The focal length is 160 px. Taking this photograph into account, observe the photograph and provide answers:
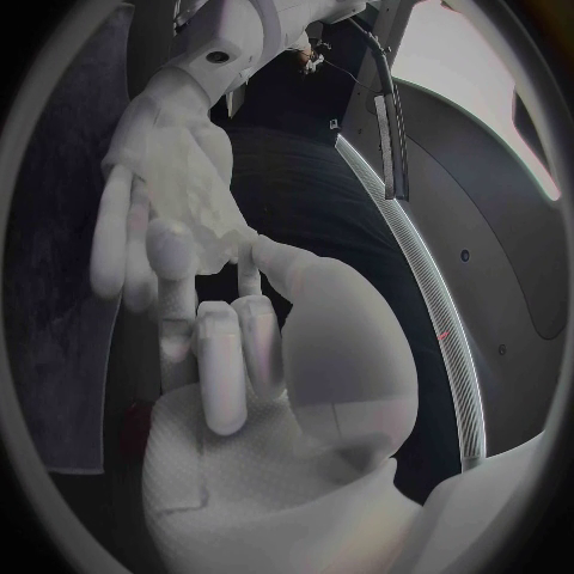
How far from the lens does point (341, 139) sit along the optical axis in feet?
6.468

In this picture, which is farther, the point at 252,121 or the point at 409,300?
the point at 252,121

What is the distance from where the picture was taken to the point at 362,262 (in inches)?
45.23

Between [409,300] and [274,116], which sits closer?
[409,300]

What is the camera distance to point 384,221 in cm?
148.3

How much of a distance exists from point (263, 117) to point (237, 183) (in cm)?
136.3

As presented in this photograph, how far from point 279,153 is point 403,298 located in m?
1.748

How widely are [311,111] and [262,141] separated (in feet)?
3.059

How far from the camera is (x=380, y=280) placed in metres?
1.113

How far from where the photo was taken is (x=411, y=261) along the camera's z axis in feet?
3.999

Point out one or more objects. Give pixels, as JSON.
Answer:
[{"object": "mask", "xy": [191, 193]}]

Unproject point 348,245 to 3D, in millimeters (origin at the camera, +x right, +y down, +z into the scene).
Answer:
(520, -260, 1187)

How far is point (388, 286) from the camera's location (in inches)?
43.47

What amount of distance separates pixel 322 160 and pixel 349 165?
1.574 feet

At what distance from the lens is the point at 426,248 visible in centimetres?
107.9

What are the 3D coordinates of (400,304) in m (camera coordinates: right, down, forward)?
(0.918, 0.109, 1.057)

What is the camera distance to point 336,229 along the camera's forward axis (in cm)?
123.8

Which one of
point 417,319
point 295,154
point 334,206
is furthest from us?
point 295,154
